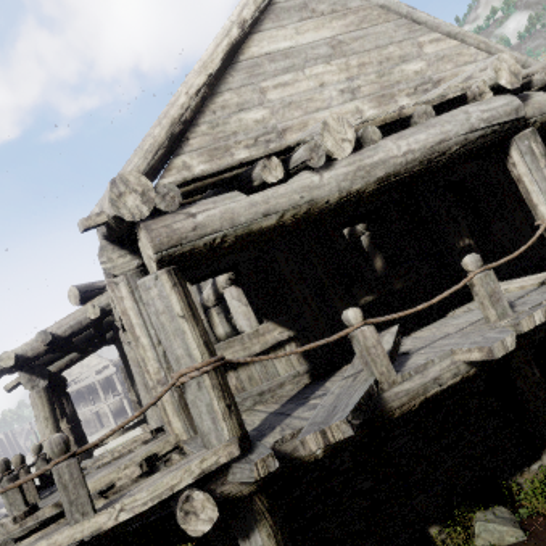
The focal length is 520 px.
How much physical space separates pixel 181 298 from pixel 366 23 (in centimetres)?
664

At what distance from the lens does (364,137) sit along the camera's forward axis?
19.1 ft

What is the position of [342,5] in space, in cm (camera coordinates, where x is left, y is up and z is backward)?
(-113, 420, -913)

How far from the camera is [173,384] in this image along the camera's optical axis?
4389mm

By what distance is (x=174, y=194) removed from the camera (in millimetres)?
4966

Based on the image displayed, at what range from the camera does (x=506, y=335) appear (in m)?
4.53

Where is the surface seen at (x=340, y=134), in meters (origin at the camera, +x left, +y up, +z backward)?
(-0.71, 1.38, -5.64)

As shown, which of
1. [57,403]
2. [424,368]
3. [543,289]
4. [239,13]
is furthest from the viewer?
[57,403]

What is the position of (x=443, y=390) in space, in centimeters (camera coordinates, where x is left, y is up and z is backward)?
(-164, -114, -480)

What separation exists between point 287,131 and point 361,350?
4.58m

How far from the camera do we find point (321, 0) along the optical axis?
905 centimetres

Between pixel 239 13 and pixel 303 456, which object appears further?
pixel 239 13

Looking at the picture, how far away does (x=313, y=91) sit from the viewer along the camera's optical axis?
8.66m

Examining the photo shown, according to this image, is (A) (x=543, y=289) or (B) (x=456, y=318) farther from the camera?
(B) (x=456, y=318)

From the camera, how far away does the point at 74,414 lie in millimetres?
14485

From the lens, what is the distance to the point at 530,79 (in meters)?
7.11

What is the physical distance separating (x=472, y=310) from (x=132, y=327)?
4.47 metres

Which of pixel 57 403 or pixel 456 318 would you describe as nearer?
pixel 456 318

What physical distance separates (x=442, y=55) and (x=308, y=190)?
5660 mm

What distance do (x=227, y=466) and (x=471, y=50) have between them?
28.3 feet

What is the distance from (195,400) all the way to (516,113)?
4.79 metres

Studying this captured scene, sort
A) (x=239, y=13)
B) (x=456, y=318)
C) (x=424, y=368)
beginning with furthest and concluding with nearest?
1. (x=239, y=13)
2. (x=456, y=318)
3. (x=424, y=368)

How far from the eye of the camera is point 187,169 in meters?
7.82
